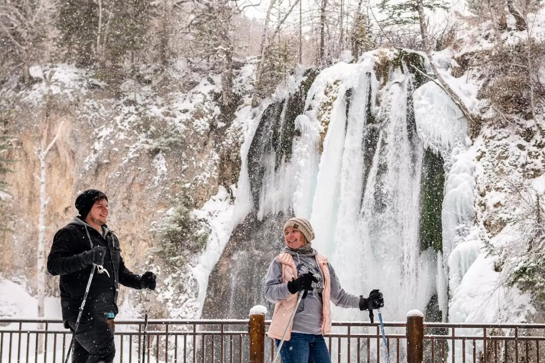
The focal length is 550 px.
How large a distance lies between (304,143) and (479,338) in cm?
1018

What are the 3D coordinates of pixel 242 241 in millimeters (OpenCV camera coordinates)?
(-899, 1841, 16598)

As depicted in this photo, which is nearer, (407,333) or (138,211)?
(407,333)

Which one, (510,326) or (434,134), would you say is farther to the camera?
(434,134)

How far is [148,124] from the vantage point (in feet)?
62.5

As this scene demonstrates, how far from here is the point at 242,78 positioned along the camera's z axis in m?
20.3

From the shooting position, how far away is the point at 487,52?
590 inches

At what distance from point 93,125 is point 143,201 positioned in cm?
348

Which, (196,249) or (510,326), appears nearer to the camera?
(510,326)

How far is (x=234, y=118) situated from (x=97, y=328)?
15437 millimetres

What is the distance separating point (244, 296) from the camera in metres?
15.9

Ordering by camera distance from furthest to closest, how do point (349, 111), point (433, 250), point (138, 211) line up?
point (138, 211), point (349, 111), point (433, 250)

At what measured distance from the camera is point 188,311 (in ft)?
53.0

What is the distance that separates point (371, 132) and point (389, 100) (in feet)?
3.52

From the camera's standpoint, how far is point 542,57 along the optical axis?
13943mm

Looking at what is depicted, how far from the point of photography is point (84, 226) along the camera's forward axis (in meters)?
4.12

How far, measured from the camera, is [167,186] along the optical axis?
59.3 ft

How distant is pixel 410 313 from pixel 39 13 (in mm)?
20060

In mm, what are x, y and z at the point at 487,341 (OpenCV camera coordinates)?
(3199, 2392, 8096)

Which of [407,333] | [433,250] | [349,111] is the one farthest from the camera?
[349,111]

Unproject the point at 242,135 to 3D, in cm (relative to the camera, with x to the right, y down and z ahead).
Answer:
(-98, -153, 1819)

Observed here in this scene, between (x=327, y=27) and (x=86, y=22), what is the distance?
9.35m

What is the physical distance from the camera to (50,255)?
3.89 metres
